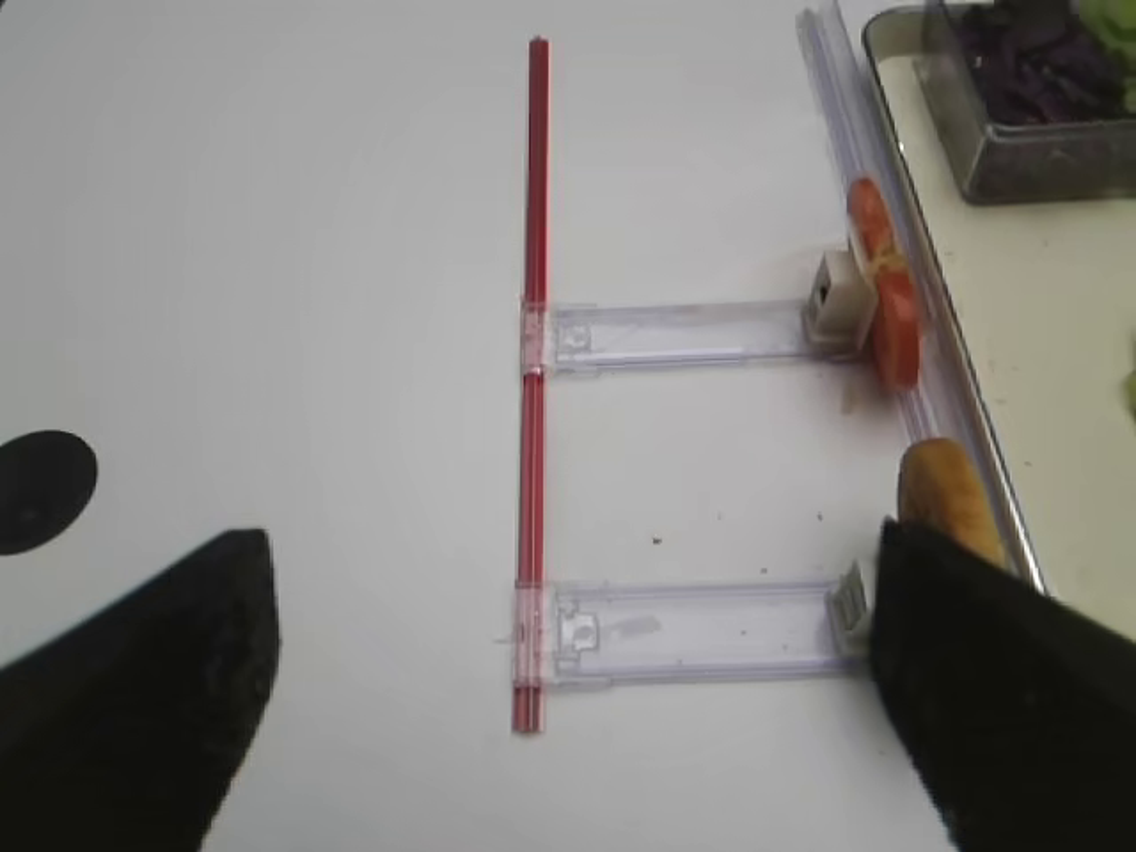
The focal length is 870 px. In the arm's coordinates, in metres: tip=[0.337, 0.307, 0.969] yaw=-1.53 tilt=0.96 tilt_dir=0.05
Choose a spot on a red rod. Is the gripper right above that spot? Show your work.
Red rod: pixel (533, 426)
Going straight down, the gripper lands at: (586, 812)
Error right in the image ≈ -0.020 m
Error up in the image ≈ 0.153 m
Image right, in the arm's axes = (cos(yaw), sin(yaw)) = (cos(-1.53), sin(-1.53)) = (0.041, -0.999)
Image up, in the arm's axes = (-sin(yaw), cos(yaw)) = (0.999, 0.041)
Move = error right · image right + error up · image up = -0.020 · (0.041, -0.999) + 0.153 · (0.999, 0.041) = (0.152, 0.026) m
Target = tip + move = (0.337, 0.307) + (0.152, 0.026) = (0.489, 0.333) m
Distance to move = √(0.152² + 0.026²) = 0.154 m
Lined up (within 0.02 m)? 0.154 ≥ 0.02, so no
